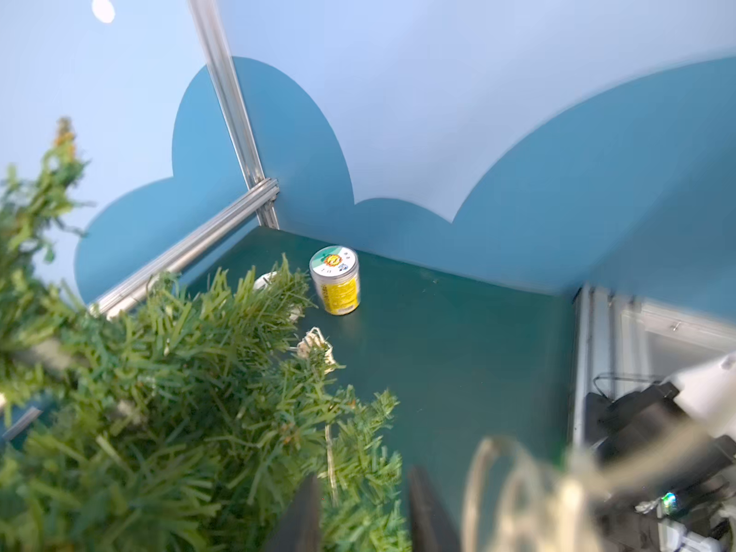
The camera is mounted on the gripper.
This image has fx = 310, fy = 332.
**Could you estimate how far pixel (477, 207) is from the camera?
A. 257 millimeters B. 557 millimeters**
B.

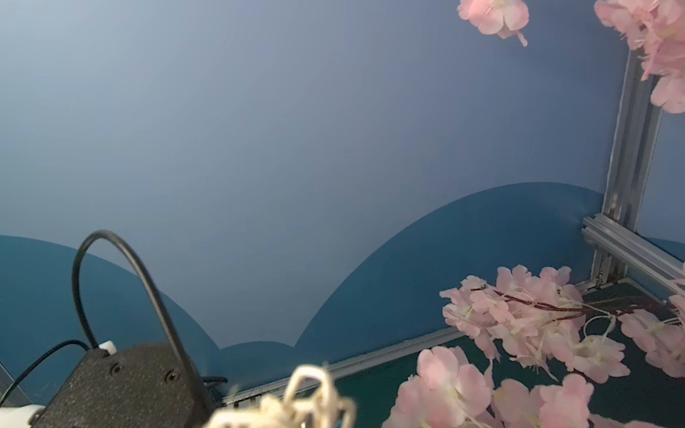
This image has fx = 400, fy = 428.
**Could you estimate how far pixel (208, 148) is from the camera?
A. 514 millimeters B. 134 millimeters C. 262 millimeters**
A.

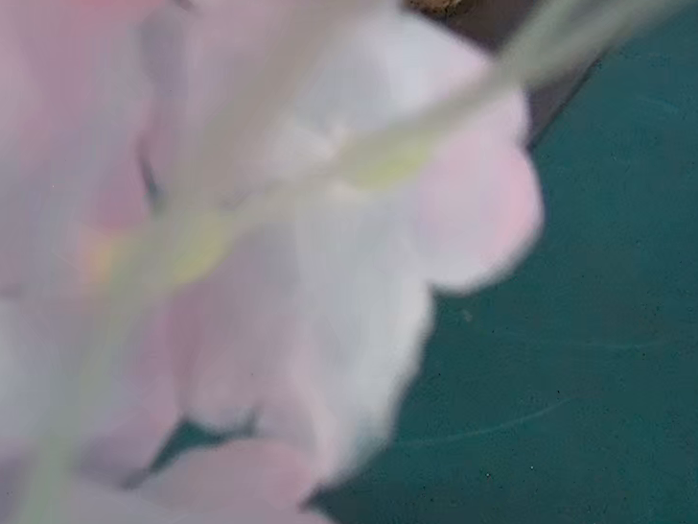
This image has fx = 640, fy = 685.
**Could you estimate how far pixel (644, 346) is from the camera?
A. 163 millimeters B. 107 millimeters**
A.

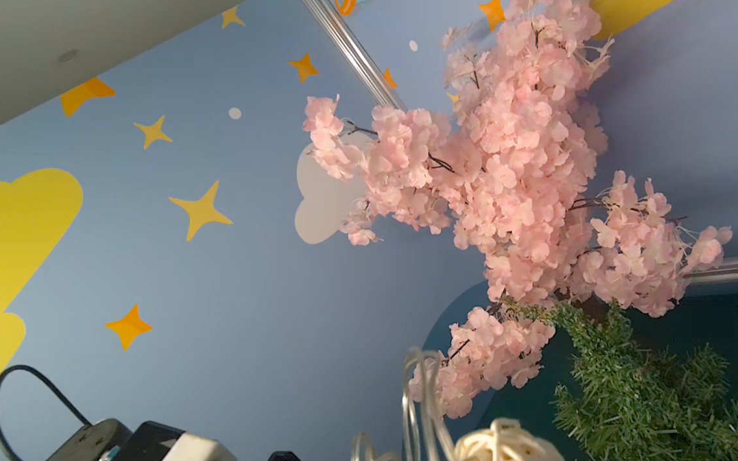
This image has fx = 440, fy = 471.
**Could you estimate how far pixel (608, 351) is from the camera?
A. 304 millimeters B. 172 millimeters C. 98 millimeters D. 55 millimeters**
A.

